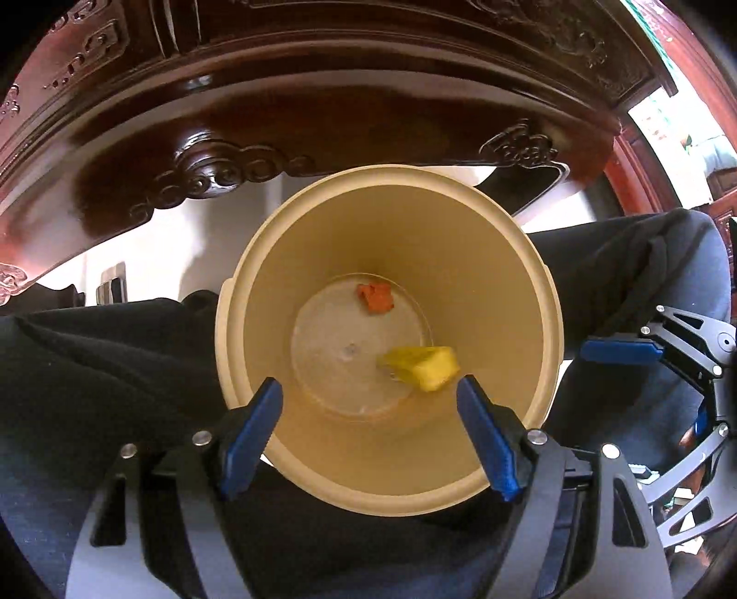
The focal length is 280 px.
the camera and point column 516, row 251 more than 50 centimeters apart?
no
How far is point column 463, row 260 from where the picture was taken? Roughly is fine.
29 centimeters
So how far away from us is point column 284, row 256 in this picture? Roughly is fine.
21 centimeters
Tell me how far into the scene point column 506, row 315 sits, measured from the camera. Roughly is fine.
27 centimeters
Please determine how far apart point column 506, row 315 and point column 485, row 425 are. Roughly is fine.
22 centimeters
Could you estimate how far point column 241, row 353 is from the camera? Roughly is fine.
17 centimeters
